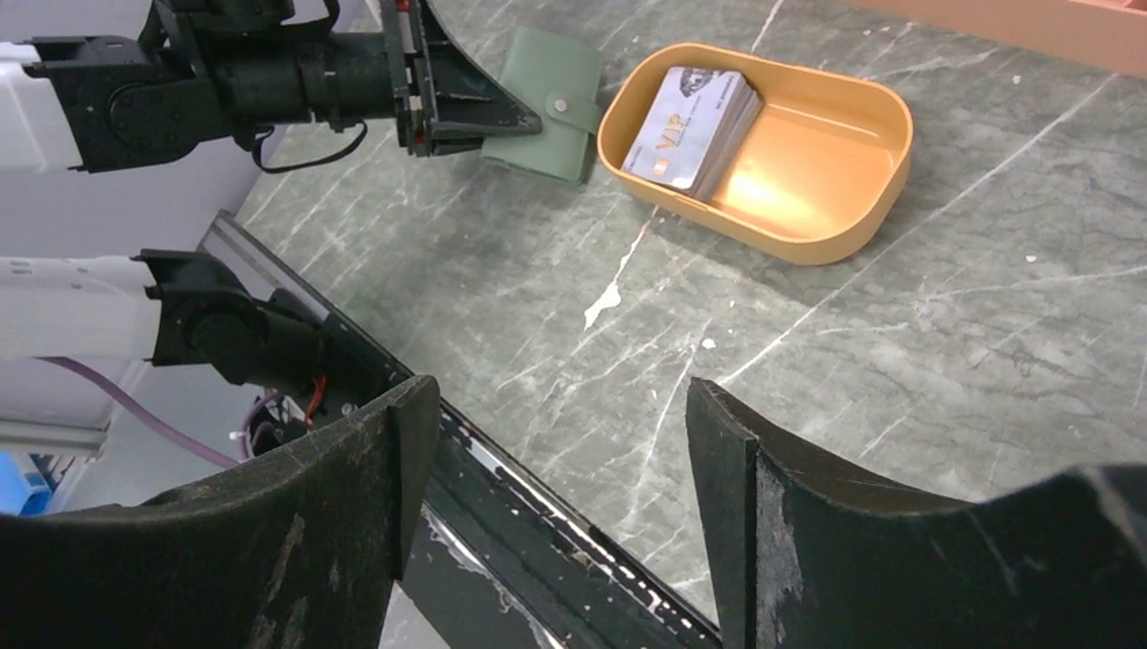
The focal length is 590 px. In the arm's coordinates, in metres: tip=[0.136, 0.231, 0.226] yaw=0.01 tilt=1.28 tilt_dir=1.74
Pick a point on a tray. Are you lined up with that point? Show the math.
Tray: at (802, 202)
Where the gripper would land if lowered straight down: (757, 477)
Error right in the image ≈ 0.046 m
Error up in the image ≈ 0.161 m
Image right, in the arm's axes = (cos(yaw), sin(yaw)) = (cos(0.01), sin(0.01)) = (1.000, 0.010)
Image up, in the arm's axes = (-sin(yaw), cos(yaw)) = (-0.010, 1.000)
Move = error right × image right + error up × image up = 0.046 × (1.000, 0.010) + 0.161 × (-0.010, 1.000) = (0.044, 0.161) m
Goal = tip + move = (0.136, 0.231) + (0.044, 0.161) = (0.180, 0.392) m
Length of the move = √(0.044² + 0.161²) = 0.167 m
Lined up (within 0.02 m)? 0.167 ≥ 0.02, so no
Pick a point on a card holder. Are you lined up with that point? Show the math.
Card holder: at (551, 70)
Where the gripper would land if lowered straight down: (757, 477)
Error right in the image ≈ -0.109 m
Error up in the image ≈ 0.292 m
Image right, in the arm's axes = (cos(yaw), sin(yaw)) = (cos(0.01), sin(0.01)) = (1.000, 0.010)
Image up, in the arm's axes = (-sin(yaw), cos(yaw)) = (-0.010, 1.000)
Move = error right × image right + error up × image up = -0.109 × (1.000, 0.010) + 0.292 × (-0.010, 1.000) = (-0.112, 0.291) m
Goal = tip + move = (0.136, 0.231) + (-0.112, 0.291) = (0.024, 0.522) m
Length of the move = √((-0.112)² + 0.291²) = 0.312 m
Lined up (within 0.02 m)? 0.312 ≥ 0.02, so no
